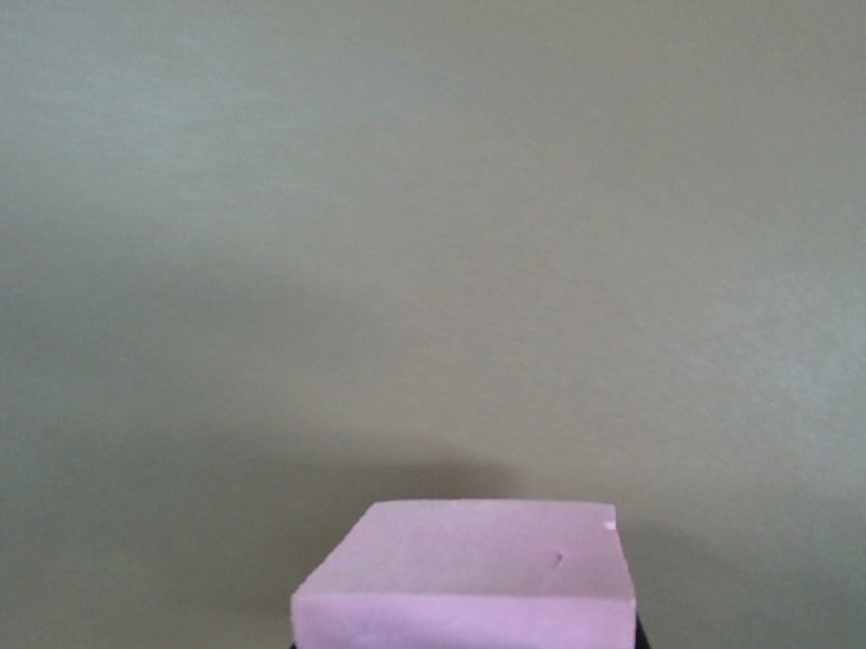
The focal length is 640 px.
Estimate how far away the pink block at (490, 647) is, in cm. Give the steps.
True span ≈ 6.1 cm
Endpoints: (297, 647), (633, 647)
Span in pixels = 633 - 297 = 336 px
Distance = focal length × true span / span in pixels = 640 × 6.1 / 336 = 11.6 cm
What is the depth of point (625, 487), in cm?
22.4
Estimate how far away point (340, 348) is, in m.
0.21
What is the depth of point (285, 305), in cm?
21.2
